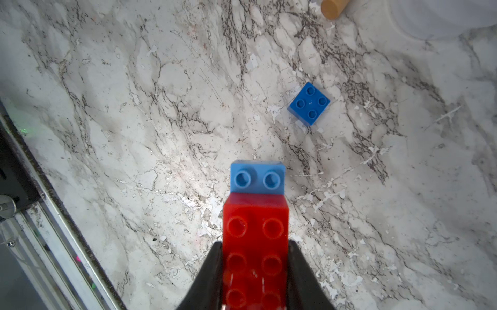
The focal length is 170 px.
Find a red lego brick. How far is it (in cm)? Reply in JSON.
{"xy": [254, 213], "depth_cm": 7.8}
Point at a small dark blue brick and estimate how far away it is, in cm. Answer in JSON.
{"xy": [309, 103], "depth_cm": 18.7}
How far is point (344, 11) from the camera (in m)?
0.194
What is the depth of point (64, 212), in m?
0.237
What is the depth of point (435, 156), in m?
0.202
